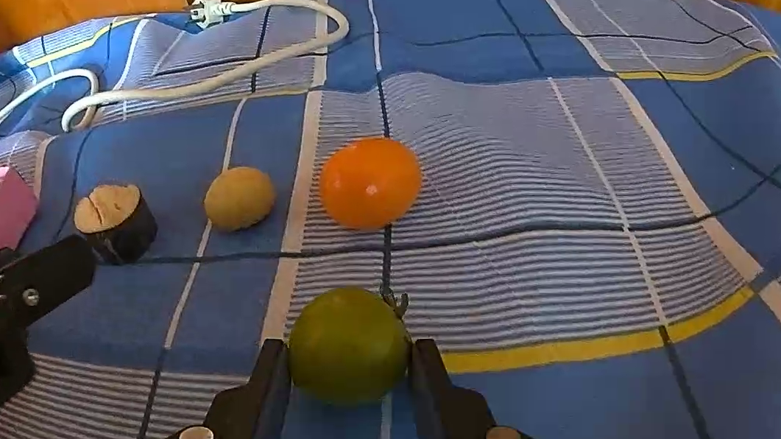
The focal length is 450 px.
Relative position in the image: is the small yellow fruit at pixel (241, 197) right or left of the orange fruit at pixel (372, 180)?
Left
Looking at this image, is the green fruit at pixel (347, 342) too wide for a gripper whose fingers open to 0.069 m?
No
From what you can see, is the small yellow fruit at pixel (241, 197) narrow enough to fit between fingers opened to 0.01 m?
No
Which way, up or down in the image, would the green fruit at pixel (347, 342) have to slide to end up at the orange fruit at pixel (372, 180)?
Up
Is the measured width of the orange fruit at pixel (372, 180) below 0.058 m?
Yes
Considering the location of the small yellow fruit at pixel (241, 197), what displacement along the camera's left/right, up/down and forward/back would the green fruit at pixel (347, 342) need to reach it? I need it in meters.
Left by 0.042 m, then up by 0.041 m, then forward by 0.066 m
